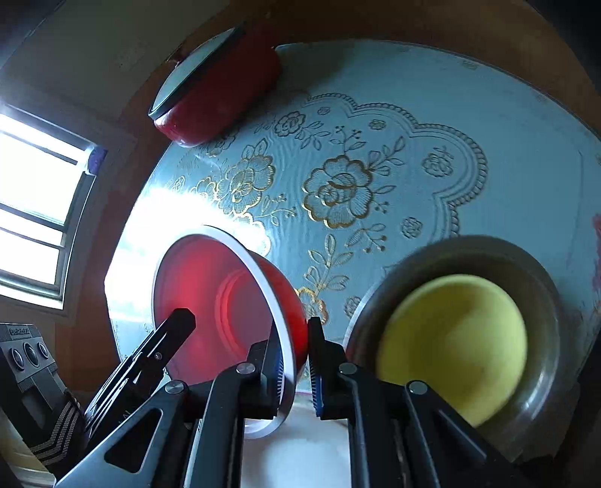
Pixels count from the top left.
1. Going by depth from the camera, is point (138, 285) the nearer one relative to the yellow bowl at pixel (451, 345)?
No.
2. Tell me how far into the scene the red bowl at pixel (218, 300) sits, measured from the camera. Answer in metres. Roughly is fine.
The red bowl at pixel (218, 300) sits about 0.16m away.
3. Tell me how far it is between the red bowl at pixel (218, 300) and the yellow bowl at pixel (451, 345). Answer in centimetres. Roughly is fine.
approx 19cm
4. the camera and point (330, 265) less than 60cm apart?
Yes.
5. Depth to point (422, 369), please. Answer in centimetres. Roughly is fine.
It's roughly 16cm from the lens.
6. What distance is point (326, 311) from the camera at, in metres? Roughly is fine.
I'd say 0.23m.
